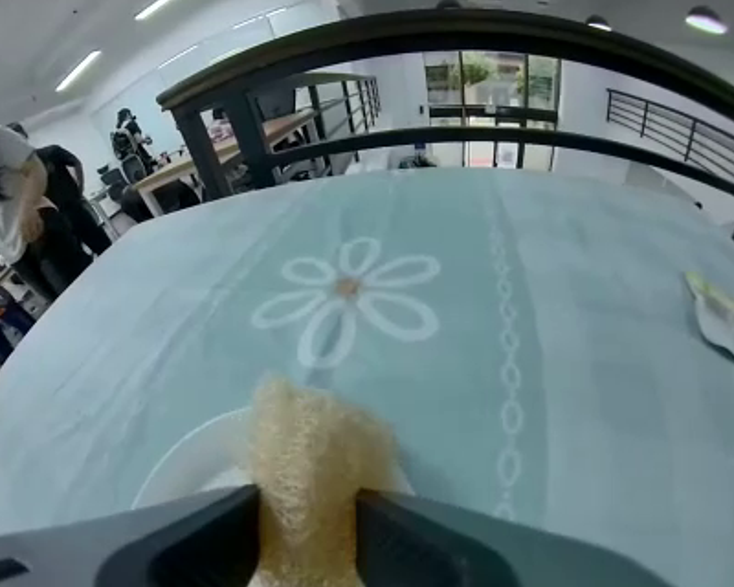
the white plate @ (188, 455) z distance from camera = 11.3 cm
d(pixel (153, 351), pixel (459, 202)) = 36.0 cm
measured depth of pixel (487, 160) = 534.2 cm
further back: the yellow sponge @ (311, 459) or pixel (567, 435) = pixel (567, 435)
pixel (228, 268) camera distance = 28.2 cm
